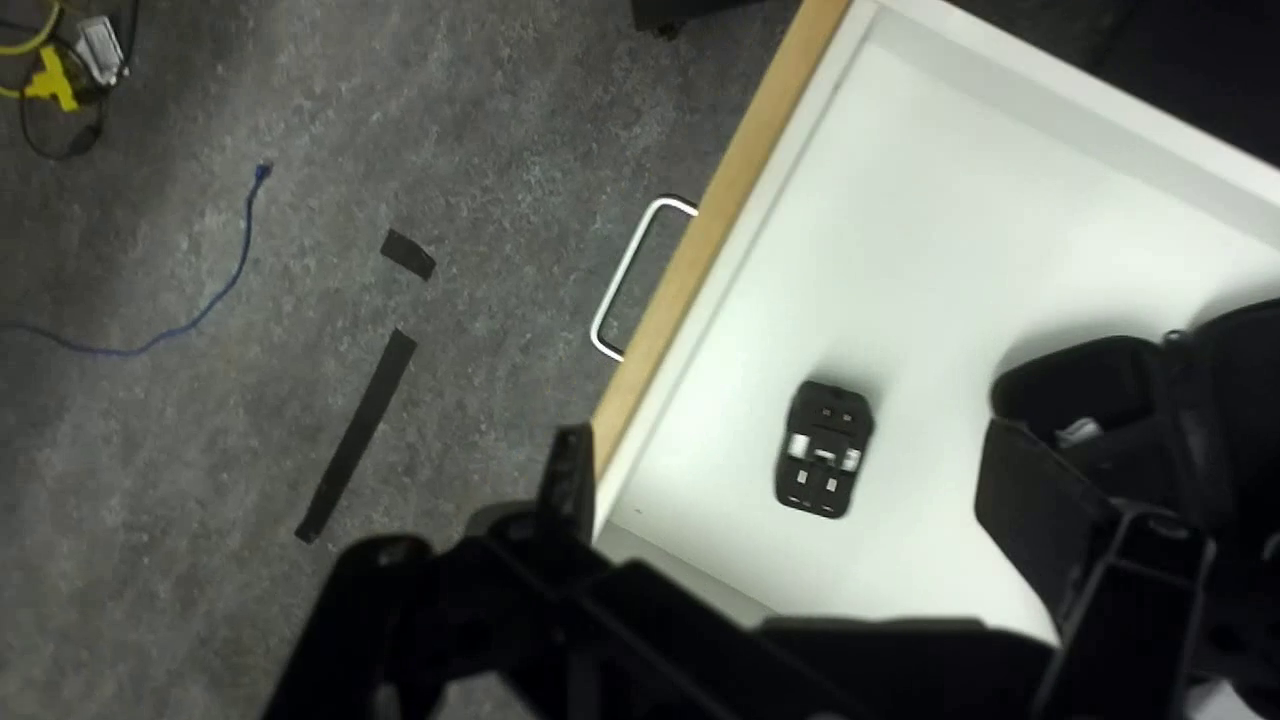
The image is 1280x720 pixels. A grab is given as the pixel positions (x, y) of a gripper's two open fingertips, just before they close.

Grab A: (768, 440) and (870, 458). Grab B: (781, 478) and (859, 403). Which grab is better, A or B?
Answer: A

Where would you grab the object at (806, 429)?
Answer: [[766, 426], [874, 457]]

